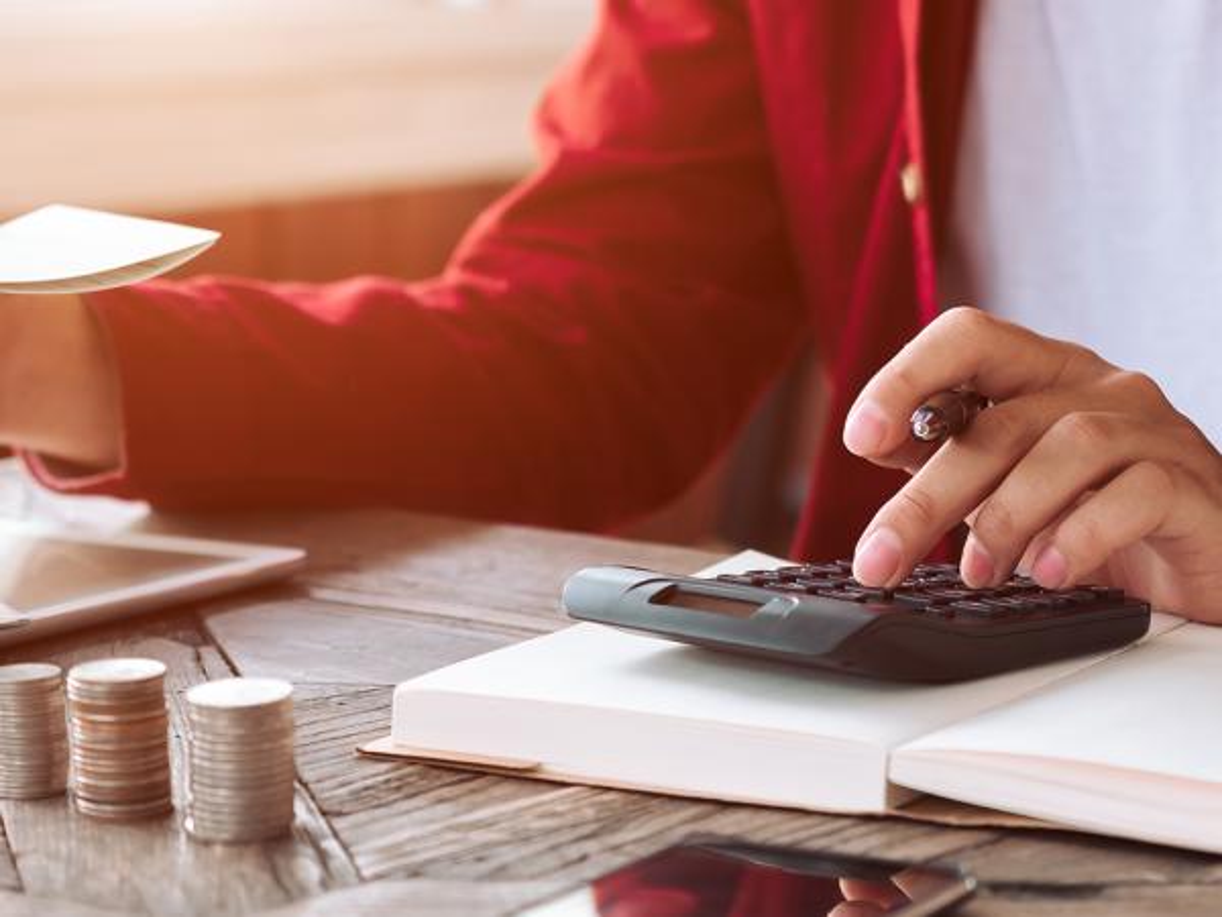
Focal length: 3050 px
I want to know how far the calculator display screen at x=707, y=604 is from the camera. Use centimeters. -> 75.7
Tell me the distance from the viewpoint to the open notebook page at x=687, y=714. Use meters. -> 0.719
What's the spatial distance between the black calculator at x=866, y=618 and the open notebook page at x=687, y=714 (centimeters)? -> 4.9
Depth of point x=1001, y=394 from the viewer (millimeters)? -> 890
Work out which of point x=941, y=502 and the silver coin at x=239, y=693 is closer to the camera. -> silver coin at x=239, y=693
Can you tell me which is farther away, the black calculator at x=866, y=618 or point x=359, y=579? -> point x=359, y=579
